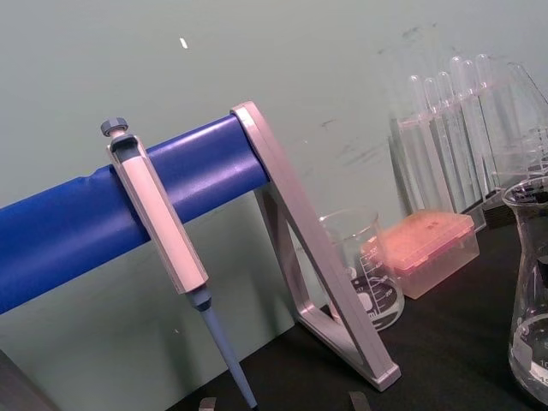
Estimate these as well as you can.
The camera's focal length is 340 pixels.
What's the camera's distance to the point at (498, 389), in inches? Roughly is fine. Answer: Its depth is about 10 inches.
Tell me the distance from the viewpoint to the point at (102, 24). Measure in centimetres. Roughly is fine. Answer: Depth: 36 centimetres.
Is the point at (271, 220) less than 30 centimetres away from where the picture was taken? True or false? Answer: False.
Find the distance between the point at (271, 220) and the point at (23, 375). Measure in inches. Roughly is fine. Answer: That's roughly 12 inches.
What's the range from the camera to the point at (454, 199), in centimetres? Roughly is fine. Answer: I'd say 53 centimetres.
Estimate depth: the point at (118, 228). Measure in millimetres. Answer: It's roughly 245 millimetres from the lens.
